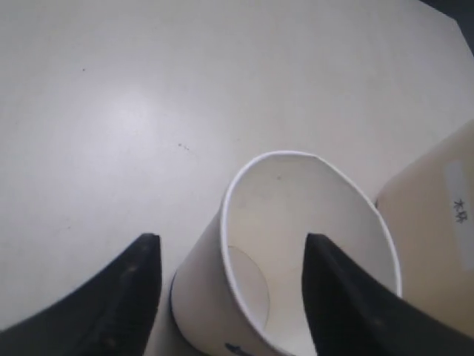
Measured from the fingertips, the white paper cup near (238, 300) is 0.8 inches away.
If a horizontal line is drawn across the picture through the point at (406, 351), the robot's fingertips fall above it.
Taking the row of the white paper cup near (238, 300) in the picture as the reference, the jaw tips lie above it.
